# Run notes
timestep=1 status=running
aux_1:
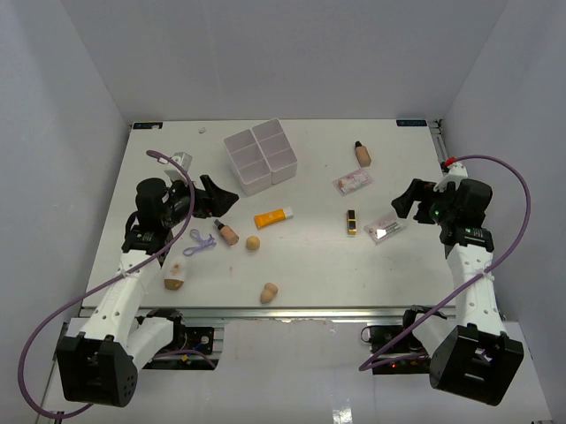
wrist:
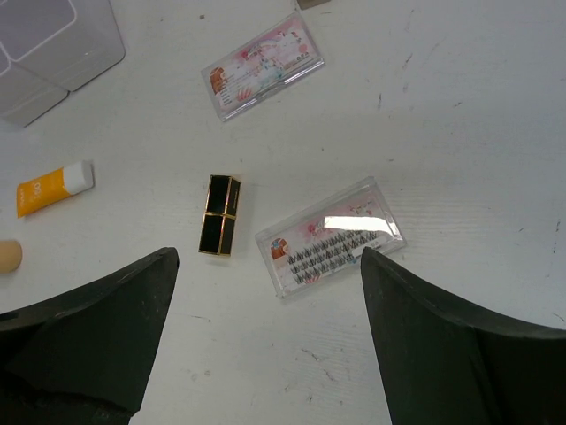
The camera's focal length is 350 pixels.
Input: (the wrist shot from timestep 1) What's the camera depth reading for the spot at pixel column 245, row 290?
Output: 324 mm
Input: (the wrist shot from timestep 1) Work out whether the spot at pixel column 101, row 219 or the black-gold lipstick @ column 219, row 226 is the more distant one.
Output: the spot at pixel column 101, row 219
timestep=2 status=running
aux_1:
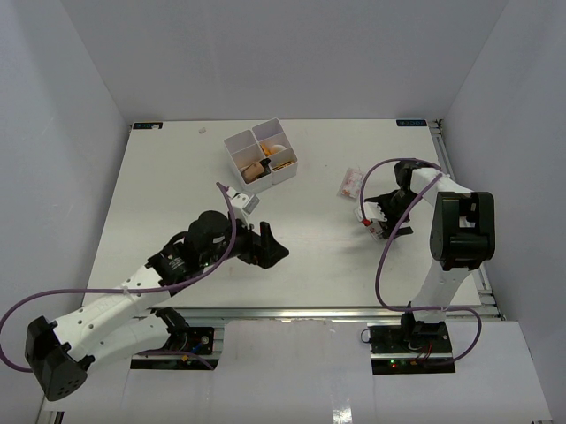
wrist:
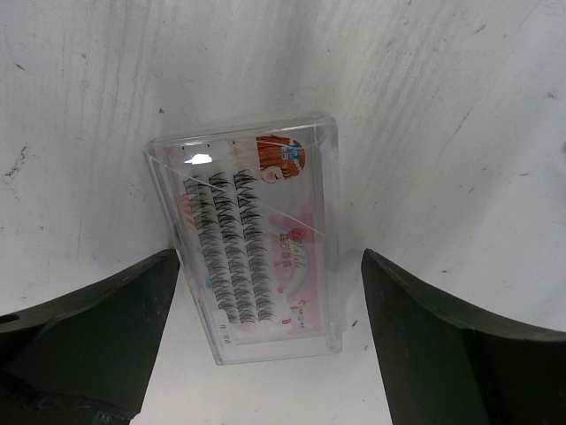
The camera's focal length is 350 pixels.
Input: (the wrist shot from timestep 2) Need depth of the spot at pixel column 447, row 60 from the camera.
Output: 109 mm
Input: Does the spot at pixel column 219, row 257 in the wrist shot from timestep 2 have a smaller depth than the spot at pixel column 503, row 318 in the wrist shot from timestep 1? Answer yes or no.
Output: no
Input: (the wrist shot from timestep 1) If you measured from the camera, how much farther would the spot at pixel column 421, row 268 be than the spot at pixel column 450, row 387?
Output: 205 mm
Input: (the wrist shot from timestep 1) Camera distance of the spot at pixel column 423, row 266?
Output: 277 mm
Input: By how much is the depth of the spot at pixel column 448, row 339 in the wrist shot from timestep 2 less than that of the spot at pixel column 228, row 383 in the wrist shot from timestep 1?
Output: 244 mm
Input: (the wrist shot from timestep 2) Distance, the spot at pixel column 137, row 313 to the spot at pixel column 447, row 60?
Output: 126 mm
